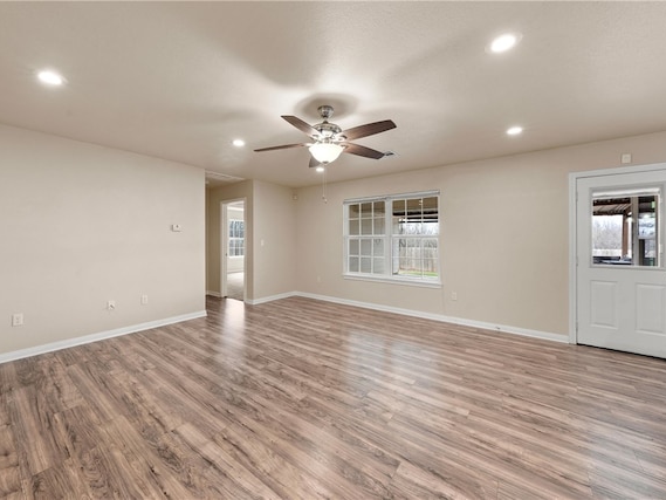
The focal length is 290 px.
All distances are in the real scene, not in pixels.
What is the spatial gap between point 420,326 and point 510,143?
8.96ft

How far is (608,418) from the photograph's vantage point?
2288 millimetres

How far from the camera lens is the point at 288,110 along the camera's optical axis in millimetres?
2700

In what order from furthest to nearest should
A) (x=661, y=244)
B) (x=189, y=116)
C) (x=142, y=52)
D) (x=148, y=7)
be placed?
(x=661, y=244)
(x=189, y=116)
(x=142, y=52)
(x=148, y=7)

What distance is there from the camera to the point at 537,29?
1.76 m

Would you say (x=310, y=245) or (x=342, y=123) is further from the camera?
(x=310, y=245)

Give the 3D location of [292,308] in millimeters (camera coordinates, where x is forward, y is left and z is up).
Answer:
(5517, 792, -1103)

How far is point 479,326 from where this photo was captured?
15.0ft

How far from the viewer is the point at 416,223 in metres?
5.33

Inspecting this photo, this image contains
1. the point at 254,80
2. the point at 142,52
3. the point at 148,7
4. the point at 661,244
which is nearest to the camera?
the point at 148,7

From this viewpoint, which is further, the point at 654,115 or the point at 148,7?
the point at 654,115

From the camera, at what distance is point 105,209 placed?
12.2 ft

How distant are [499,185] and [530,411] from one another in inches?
122

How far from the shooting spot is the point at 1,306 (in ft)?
9.58

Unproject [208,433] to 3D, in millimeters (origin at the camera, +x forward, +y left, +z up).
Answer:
(1956, 850, -1250)

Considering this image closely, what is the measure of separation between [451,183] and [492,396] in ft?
10.6

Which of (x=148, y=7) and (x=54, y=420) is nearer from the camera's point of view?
(x=148, y=7)

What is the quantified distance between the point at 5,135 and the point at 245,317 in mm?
3646

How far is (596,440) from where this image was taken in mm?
2034

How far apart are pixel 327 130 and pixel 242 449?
99.0 inches

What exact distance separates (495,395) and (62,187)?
508 centimetres

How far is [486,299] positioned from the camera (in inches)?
178

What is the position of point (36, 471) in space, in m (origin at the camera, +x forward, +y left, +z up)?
(1.57, 1.68, -1.25)
